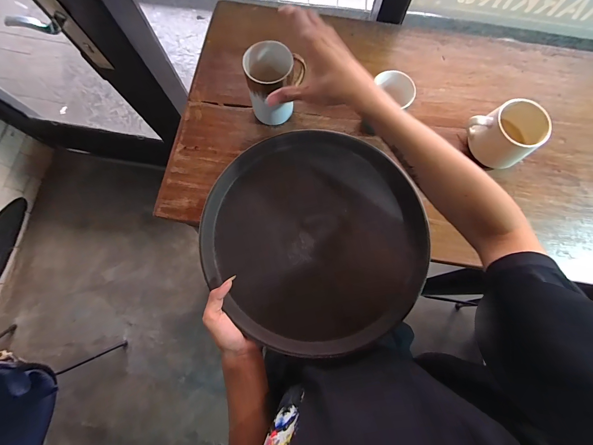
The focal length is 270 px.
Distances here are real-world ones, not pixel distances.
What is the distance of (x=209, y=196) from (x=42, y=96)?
182.4cm

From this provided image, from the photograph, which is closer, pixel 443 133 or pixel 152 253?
pixel 443 133

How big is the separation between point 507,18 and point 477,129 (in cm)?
35.9

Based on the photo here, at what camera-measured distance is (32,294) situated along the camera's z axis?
4.373 feet

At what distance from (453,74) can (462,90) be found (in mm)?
35

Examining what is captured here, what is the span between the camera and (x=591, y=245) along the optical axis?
1.366ft

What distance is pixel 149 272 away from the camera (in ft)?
4.585

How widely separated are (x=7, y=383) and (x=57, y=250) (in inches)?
30.10

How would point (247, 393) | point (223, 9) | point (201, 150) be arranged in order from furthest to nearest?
point (223, 9), point (201, 150), point (247, 393)

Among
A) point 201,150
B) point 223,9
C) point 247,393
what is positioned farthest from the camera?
point 223,9

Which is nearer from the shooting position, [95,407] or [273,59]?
[273,59]

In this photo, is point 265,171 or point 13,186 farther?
point 13,186

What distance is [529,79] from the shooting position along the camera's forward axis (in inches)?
18.84

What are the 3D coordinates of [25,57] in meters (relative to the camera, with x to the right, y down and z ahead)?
(-1.457, -0.889, 1.447)

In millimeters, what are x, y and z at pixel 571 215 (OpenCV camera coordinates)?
(434, -11, 425)

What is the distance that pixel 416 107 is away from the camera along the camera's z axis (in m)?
0.468

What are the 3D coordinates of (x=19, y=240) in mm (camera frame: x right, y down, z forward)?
(-1389, 89, 1351)

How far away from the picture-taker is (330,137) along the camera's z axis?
17.64 inches

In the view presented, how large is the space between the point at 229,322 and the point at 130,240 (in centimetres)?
142.3

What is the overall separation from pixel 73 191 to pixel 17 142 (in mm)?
310

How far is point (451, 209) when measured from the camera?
0.325 m

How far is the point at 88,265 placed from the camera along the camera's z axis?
1477mm

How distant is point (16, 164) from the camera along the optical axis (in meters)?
1.285
